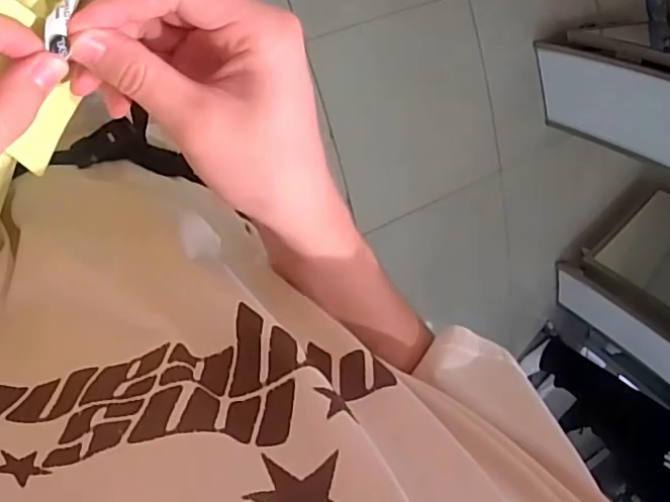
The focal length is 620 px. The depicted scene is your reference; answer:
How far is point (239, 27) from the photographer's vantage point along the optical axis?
24.2cm

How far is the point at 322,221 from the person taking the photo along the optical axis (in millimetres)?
293

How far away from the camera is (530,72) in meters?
2.078

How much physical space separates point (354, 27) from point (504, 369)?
4.687ft

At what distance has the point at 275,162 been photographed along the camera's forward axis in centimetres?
26.3

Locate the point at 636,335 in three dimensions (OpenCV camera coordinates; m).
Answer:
(1.392, 0.295, 2.548)

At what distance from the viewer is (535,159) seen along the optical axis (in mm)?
2225

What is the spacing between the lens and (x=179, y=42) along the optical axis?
0.272m

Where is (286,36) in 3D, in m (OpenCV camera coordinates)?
(-0.015, -0.089, 0.247)

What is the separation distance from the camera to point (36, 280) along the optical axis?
0.946ft

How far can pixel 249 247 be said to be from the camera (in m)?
0.367

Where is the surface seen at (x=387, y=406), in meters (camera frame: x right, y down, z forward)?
(0.026, 0.070, 0.281)

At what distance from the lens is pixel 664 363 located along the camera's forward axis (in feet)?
7.899
